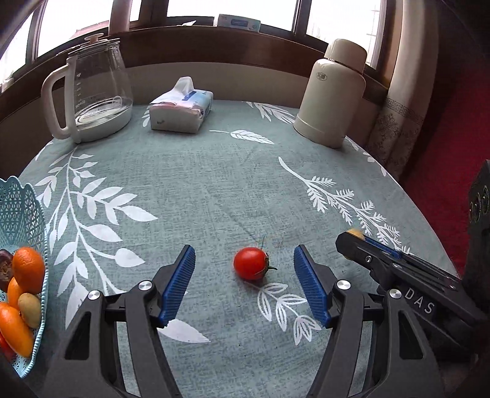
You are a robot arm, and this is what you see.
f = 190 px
Comparing the red tomato located at (x=251, y=263) and the tissue pack, the physically smaller object is the red tomato.
The side of the image the cream thermos must move toward to reach the tissue pack is the left.
In this photo, the way the red tomato located at (x=251, y=263) must go, left or right, to reach the cream thermos is right.
Pushing the tissue pack to the red tomato located at (x=251, y=263) moves it, in depth from the camera, closer
the depth move for the red tomato located at (x=251, y=263) to reach the cream thermos, relative to the camera, is farther
Considering only the image's vertical axis, the way the tissue pack lies from the red tomato located at (x=251, y=263) is up.
Looking at the image, the cream thermos is positioned relative to the red tomato located at (x=251, y=263) in this vertical direction: up.
